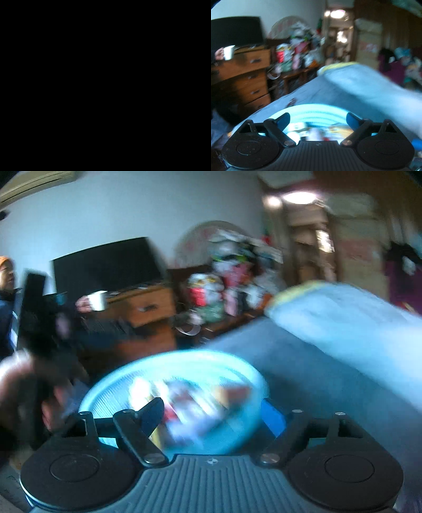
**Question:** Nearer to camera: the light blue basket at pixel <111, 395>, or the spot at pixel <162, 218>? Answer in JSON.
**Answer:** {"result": "light blue basket at pixel <111, 395>"}

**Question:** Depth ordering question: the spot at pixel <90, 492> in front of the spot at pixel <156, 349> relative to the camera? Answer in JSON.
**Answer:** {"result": true}

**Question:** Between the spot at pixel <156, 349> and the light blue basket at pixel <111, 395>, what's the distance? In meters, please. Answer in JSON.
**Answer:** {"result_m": 0.94}

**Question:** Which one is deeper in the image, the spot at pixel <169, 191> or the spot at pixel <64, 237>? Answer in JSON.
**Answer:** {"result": "spot at pixel <169, 191>"}

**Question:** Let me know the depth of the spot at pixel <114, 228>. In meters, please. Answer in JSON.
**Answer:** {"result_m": 1.27}

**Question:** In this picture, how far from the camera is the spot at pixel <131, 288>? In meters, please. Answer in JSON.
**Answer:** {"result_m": 1.30}

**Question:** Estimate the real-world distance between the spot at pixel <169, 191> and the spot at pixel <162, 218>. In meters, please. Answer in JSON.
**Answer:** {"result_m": 0.35}

